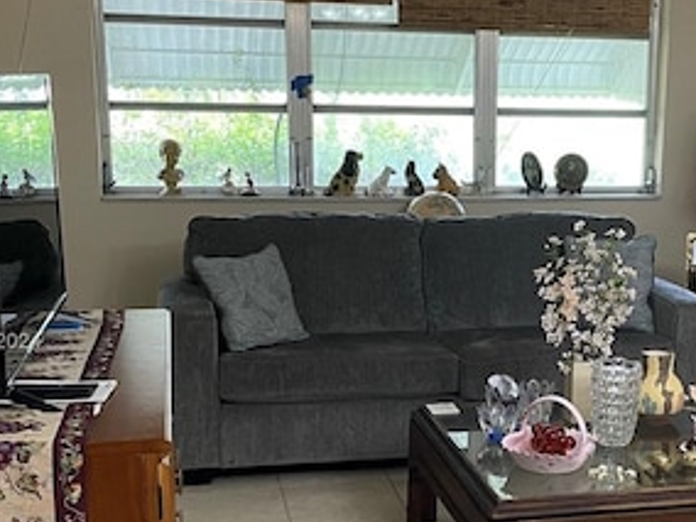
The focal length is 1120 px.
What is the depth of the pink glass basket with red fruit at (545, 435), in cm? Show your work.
Edges: (519, 466), (577, 407)
Physical span: about 22.7 cm
Span in the image = sqrt((577 - 519)^2 + (466 - 407)^2) = 83 px
Distance from the camera = focal length * physical span / span in the image = 1120 * 22.7 / 83 = 306.3 cm
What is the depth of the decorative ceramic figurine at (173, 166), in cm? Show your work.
Edges: (171, 138), (171, 195)
Physical span: about 27.2 cm
Span in the image = 195 - 138 = 57 px
Distance from the camera = focal length * physical span / span in the image = 1120 * 27.2 / 57 = 534.5 cm
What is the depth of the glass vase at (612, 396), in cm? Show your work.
Edges: (618, 356), (610, 448)
Physical span: about 27.0 cm
Span in the image = sqrt((618 - 610)^2 + (448 - 356)^2) = 92 px
Distance from the camera = focal length * physical span / span in the image = 1120 * 27.0 / 92 = 328.7 cm
